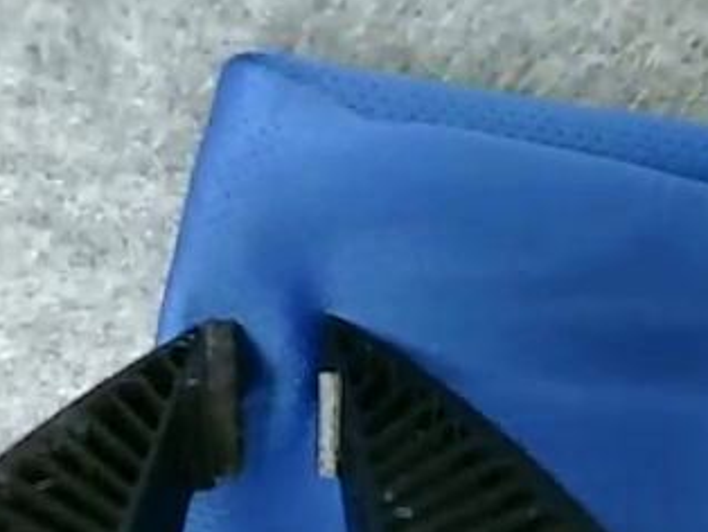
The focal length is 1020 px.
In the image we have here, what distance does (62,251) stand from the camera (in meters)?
0.12

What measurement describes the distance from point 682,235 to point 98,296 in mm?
69

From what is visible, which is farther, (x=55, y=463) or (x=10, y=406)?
(x=10, y=406)

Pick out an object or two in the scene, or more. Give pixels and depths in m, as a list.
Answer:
- blue shirt (596,337): 0.122 m

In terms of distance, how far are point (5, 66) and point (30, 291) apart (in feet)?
0.09

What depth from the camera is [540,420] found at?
126 millimetres

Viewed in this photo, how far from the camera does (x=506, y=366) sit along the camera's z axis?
0.12 meters

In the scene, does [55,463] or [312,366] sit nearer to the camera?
[55,463]

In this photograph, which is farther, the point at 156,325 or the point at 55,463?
the point at 156,325

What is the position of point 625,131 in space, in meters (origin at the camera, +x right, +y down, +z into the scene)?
(0.030, -0.015, 0.114)

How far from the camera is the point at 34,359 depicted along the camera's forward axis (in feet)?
0.42

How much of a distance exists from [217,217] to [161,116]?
14 millimetres

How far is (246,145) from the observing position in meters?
0.11

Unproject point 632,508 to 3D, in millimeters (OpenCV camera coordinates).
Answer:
(33, 29, 129)

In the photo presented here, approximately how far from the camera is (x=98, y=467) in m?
0.10

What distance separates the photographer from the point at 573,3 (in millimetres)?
118

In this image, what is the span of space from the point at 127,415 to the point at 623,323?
0.06 m

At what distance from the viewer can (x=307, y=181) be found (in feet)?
0.37
